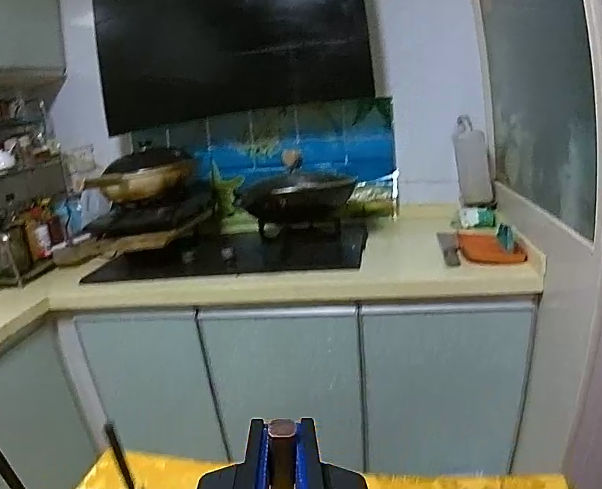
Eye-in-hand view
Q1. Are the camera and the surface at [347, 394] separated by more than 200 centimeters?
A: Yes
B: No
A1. B

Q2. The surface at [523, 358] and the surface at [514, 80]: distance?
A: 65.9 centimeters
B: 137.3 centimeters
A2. A

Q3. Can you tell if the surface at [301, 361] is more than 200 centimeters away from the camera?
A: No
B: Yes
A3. A

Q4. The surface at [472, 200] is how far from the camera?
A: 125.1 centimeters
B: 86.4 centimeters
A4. A

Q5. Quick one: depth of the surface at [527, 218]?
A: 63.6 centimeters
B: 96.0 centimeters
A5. B

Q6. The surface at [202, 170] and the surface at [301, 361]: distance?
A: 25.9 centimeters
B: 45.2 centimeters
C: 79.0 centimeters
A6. C

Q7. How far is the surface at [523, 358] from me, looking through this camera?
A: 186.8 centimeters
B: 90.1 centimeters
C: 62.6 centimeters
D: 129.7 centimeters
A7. B

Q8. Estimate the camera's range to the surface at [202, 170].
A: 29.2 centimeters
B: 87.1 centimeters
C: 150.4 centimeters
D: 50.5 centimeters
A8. C

